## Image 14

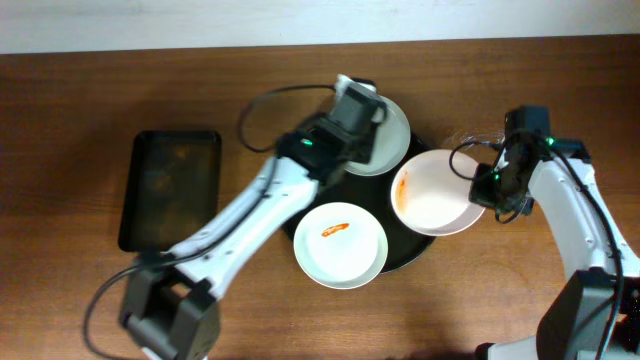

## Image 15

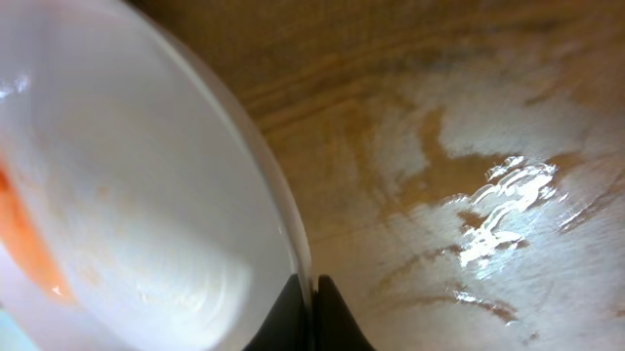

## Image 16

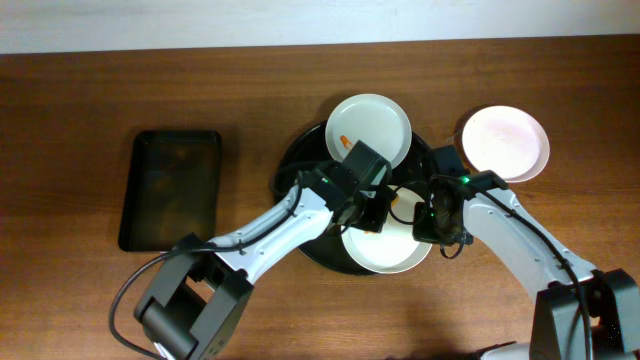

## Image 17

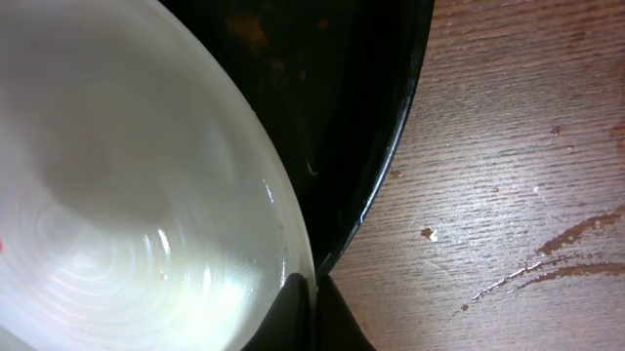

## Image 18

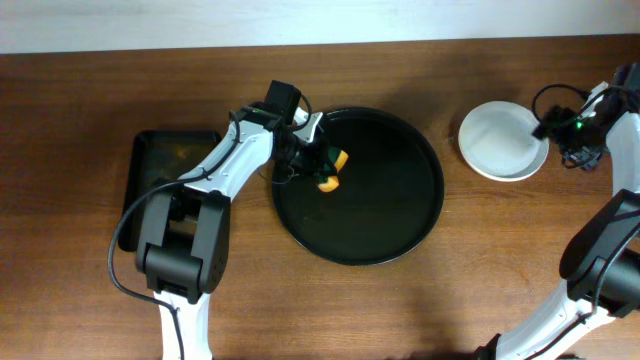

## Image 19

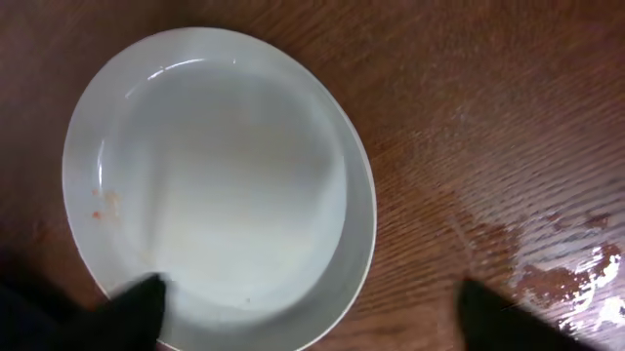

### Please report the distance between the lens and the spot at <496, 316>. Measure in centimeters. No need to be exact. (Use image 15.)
21 centimetres

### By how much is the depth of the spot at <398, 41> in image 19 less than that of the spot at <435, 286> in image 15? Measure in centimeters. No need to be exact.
4 centimetres

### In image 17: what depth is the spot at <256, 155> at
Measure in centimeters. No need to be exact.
11 centimetres

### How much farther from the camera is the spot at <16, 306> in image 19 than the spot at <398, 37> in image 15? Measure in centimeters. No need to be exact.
9 centimetres

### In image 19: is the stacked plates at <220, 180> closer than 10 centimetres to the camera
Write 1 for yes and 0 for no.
0

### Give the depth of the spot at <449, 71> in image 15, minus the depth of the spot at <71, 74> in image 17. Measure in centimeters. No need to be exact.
6 centimetres

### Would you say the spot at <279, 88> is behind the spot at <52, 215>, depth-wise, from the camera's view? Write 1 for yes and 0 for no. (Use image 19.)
0

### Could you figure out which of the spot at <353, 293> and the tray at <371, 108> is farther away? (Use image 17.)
the spot at <353, 293>

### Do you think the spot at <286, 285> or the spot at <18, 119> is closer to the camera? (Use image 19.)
the spot at <286, 285>

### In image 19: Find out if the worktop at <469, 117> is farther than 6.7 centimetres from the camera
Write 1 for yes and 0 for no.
1

